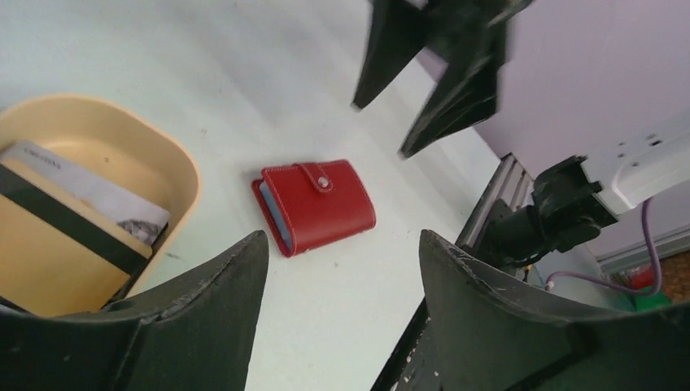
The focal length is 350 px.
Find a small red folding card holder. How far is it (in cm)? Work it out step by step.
Pixel: (312, 199)
Endpoints: (300, 163), (329, 243)
Size in pixels = √((329 − 300)² + (243 − 163)²) = 85 px
Physical size ≈ 7.5 cm
Distance from the camera = focal length × physical size ÷ size in pixels = 350 × 7.5 ÷ 85 = 30.9 cm
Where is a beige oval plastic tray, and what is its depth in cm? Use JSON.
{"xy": [77, 125], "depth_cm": 21.6}
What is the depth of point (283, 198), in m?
0.281
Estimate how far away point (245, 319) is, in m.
0.114
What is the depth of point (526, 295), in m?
0.079
